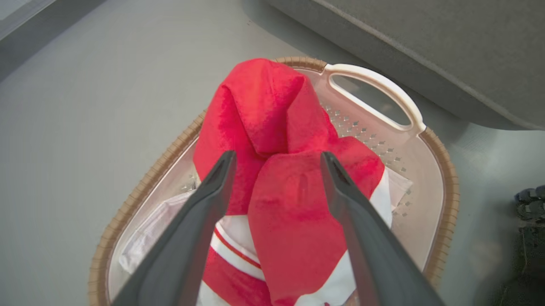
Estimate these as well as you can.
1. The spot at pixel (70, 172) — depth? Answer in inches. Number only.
11.3
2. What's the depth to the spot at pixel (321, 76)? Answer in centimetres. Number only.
22.0
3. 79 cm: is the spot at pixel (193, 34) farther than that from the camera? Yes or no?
no
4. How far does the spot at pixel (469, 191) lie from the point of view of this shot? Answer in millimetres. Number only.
305
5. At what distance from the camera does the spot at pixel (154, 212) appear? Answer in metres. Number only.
0.182
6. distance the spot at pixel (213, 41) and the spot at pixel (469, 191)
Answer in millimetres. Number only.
494
